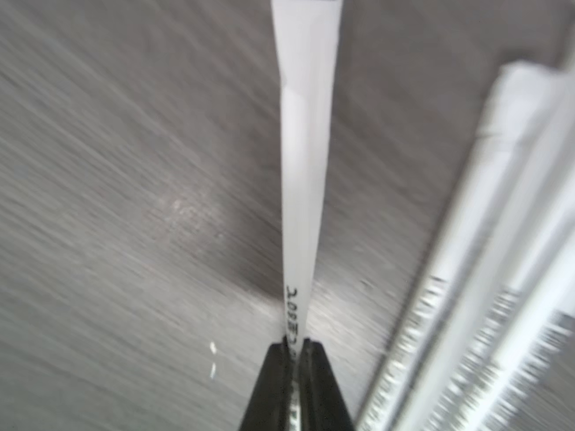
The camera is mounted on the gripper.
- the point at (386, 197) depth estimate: 10.1 centimetres
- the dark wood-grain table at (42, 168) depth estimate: 9.1 centimetres
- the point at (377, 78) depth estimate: 8.8 centimetres
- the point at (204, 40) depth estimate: 8.2 centimetres
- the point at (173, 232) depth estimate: 10.1 centimetres
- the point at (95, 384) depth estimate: 12.1 centimetres
